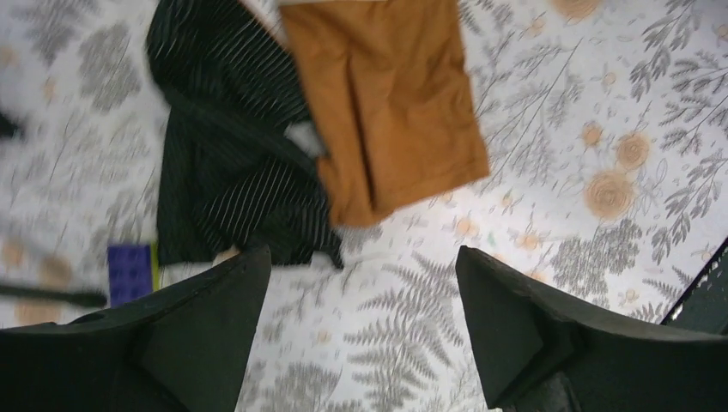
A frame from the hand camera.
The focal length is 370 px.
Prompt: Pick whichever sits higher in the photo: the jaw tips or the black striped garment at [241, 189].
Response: The black striped garment at [241, 189].

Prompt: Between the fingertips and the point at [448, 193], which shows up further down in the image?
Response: The fingertips.

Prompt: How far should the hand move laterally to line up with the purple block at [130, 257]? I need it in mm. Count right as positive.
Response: -190

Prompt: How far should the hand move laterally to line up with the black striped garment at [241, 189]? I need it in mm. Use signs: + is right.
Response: -91

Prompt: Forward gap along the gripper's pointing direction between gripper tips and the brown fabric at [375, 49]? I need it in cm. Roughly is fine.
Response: 19

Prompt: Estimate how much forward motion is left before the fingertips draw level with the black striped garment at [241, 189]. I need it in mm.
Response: 107

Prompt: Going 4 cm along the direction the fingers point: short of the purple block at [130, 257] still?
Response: Yes.

